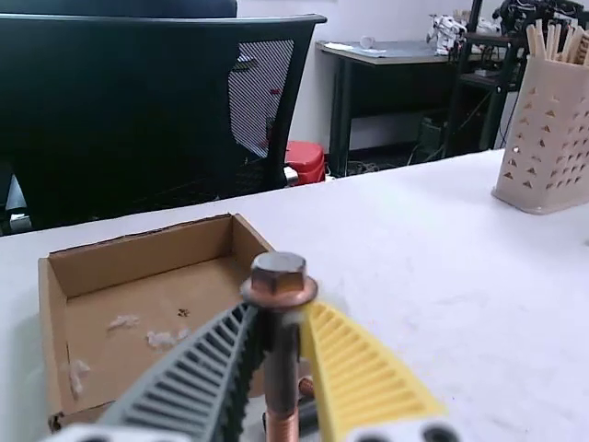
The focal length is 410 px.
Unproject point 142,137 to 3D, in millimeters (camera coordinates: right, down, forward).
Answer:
(-228, -127, 619)

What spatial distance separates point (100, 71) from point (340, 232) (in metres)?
0.39

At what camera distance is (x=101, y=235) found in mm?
439

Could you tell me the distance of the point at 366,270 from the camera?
0.37 metres

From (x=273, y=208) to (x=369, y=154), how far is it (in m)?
2.02

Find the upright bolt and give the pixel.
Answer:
[279, 275]

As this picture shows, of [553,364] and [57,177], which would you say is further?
[57,177]

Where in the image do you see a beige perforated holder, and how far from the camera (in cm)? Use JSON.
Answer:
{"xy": [548, 139], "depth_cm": 46.5}

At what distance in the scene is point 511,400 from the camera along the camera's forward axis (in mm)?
253

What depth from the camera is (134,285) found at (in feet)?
1.16

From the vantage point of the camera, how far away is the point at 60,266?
1.062 ft

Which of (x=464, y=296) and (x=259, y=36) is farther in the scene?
(x=259, y=36)

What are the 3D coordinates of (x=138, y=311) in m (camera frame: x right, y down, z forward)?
(-0.123, 0.069, 0.325)

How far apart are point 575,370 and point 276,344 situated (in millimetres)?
252

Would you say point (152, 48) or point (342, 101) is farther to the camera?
point (342, 101)

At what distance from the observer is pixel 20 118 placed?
0.55 metres

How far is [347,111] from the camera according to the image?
214.5 cm

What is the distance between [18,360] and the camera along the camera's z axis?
0.937 ft

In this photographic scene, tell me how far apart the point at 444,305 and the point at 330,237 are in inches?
5.41
